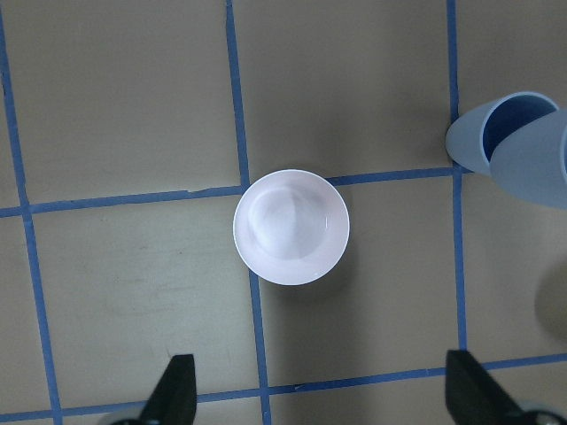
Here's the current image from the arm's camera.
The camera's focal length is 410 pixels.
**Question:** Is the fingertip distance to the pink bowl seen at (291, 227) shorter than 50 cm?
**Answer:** Yes.

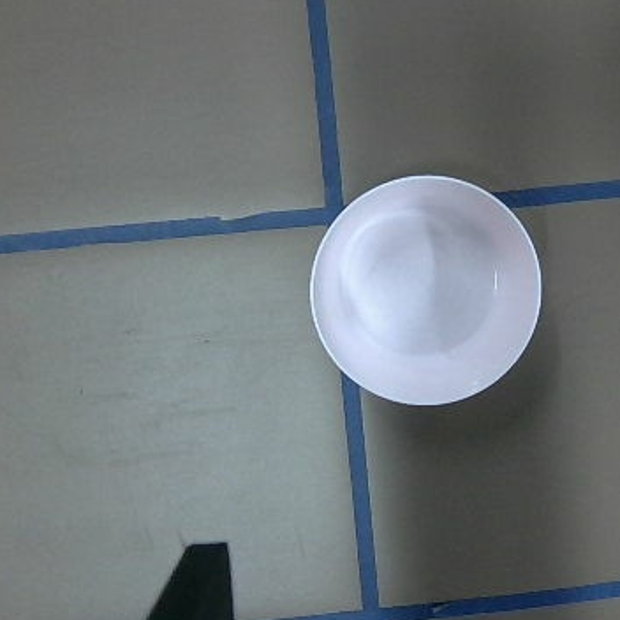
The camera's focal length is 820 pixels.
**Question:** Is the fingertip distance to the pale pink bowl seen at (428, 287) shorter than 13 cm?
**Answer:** No.

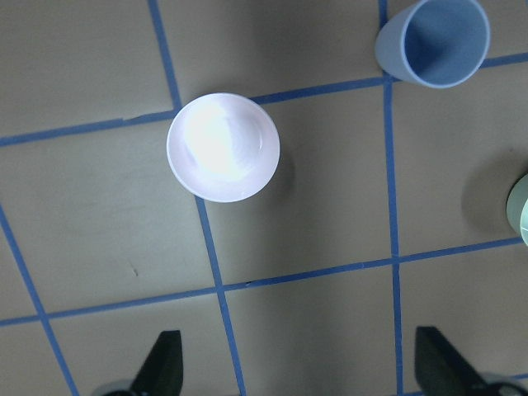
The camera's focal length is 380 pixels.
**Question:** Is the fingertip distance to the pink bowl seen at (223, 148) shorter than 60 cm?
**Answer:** Yes.

